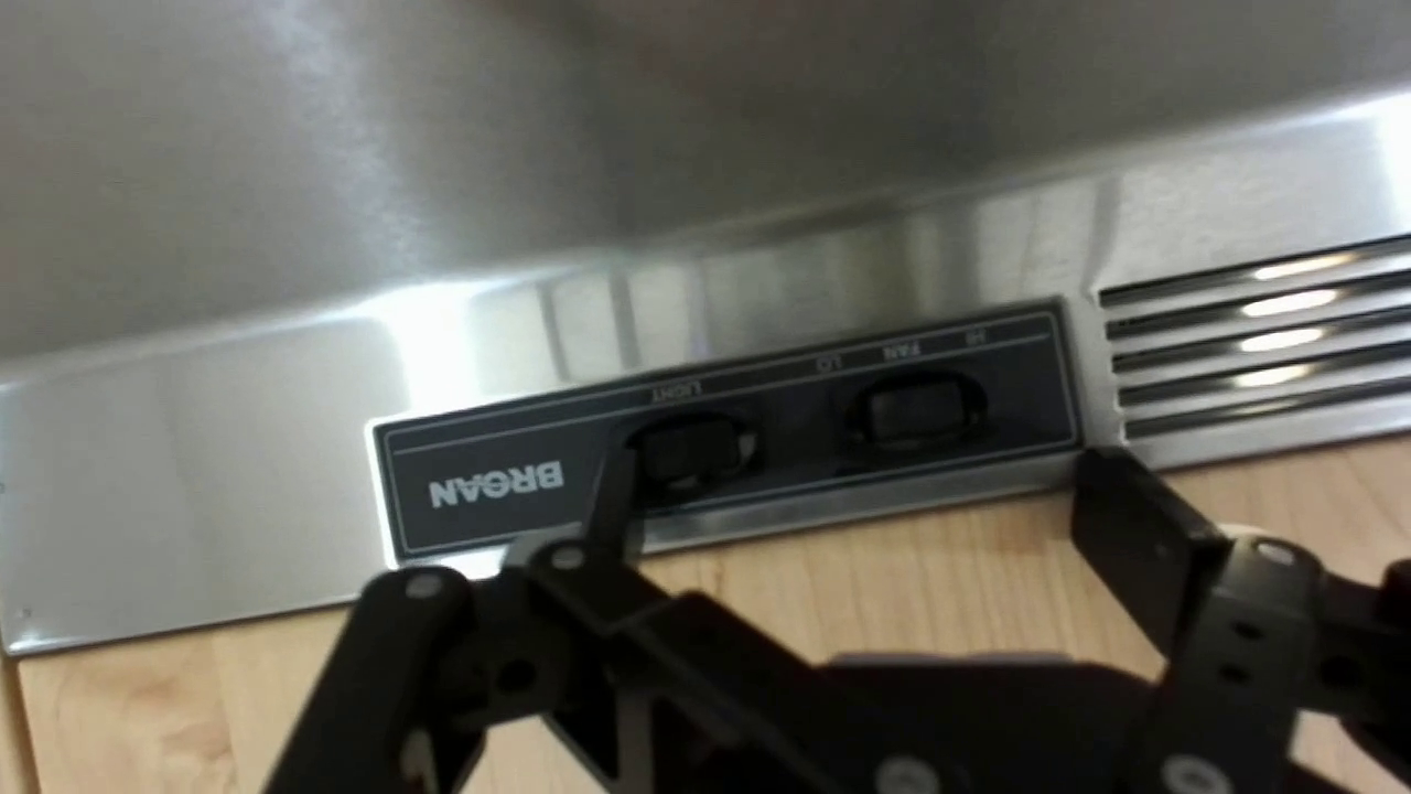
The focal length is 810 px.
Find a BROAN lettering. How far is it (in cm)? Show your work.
Position in the image: (497, 483)
Edges: (430, 495), (563, 473)
Apparent size = √((563 − 430)² + (495 − 473)²) = 135 px
Real size ≈ 2.9 cm
Depth = focal length × real size ÷ apparent size = 810 × 2.9 ÷ 135 = 17.4 cm
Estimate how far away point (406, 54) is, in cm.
11.3
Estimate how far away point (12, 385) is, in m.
0.180
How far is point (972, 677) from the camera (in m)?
0.094
